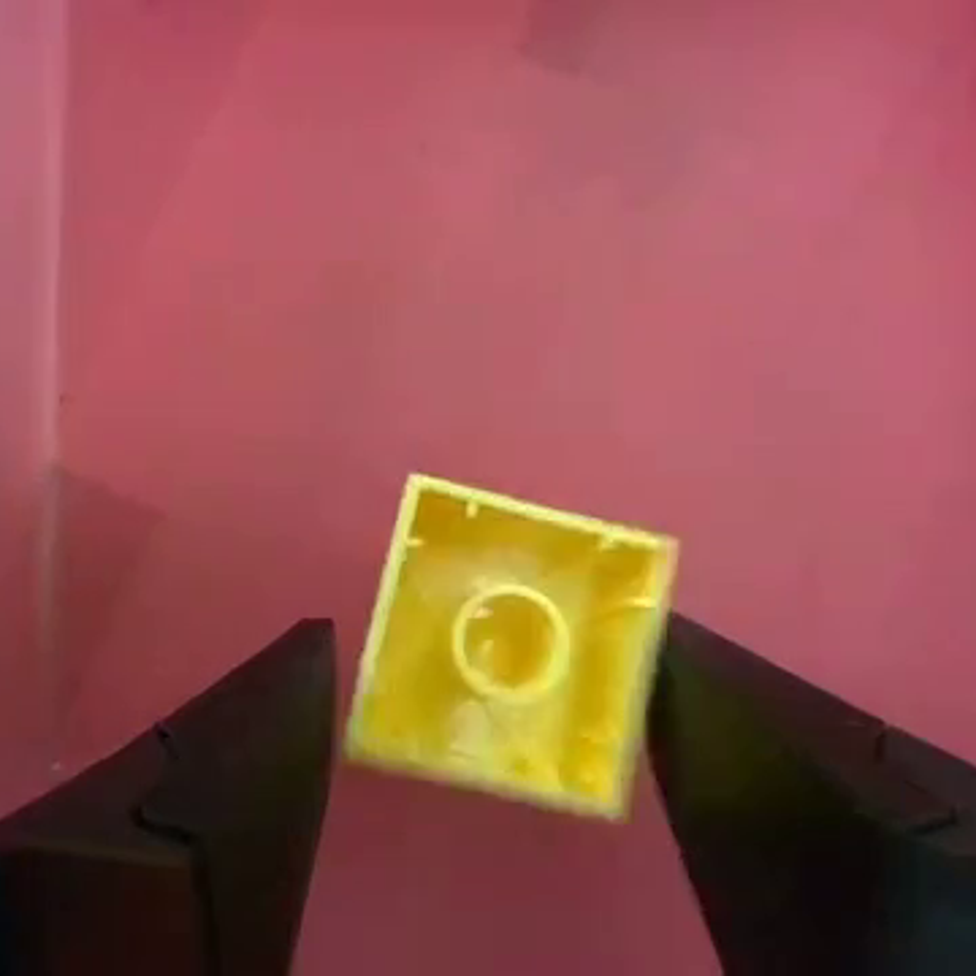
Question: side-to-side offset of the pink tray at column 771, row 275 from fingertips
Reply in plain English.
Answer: Something like 0.048 m right.

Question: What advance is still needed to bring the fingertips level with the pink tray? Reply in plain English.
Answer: Estimated 0.051 m.

